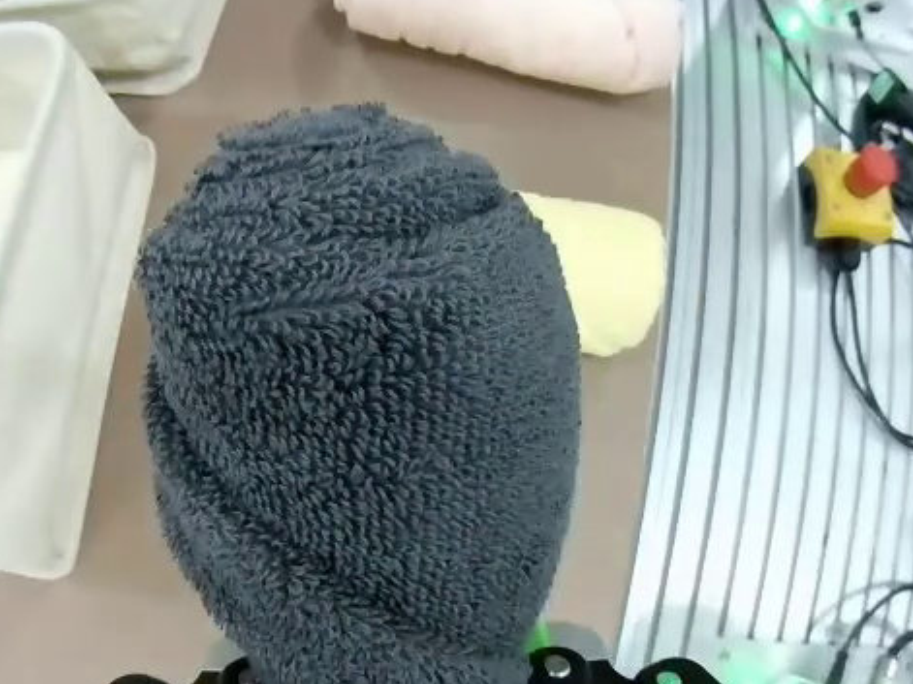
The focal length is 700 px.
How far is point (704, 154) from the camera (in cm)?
56.8
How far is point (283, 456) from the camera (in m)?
0.083
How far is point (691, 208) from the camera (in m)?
0.562
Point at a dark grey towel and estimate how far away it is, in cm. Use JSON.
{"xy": [357, 462], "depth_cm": 8.2}
